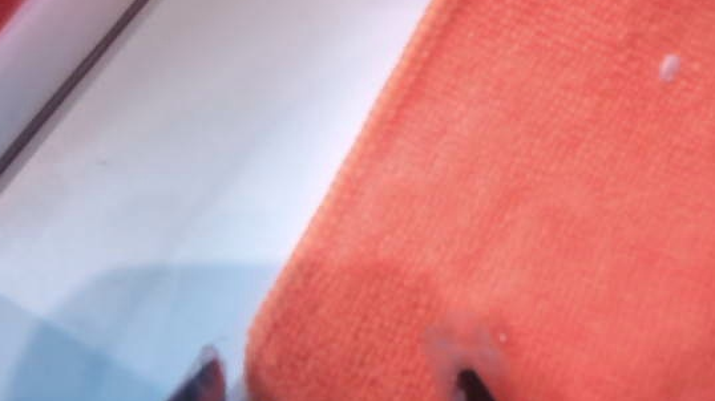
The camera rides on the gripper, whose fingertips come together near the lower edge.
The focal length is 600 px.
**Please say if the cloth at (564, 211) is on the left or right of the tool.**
Right

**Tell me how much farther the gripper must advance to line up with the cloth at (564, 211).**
1.3 inches

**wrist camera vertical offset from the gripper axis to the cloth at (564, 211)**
Up 0.4 inches

